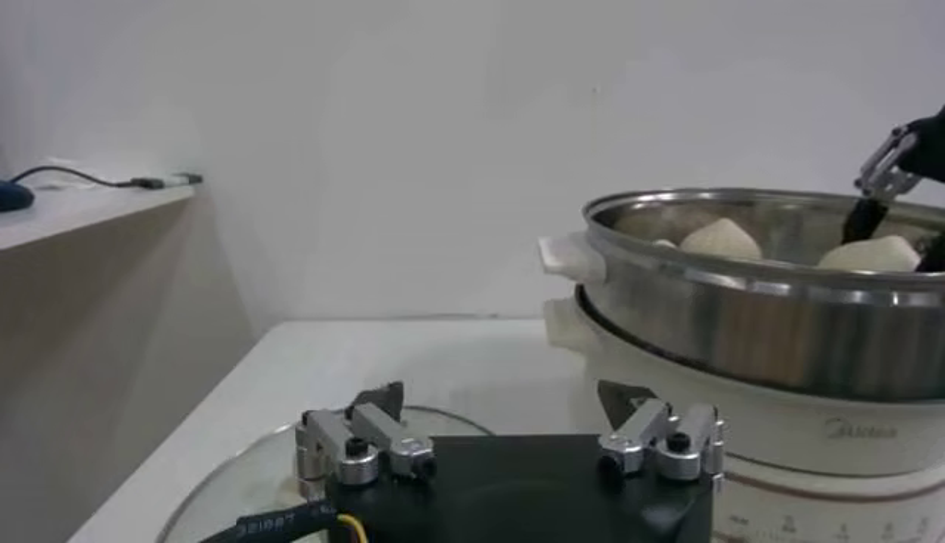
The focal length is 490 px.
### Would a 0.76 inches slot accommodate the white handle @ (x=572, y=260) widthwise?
No

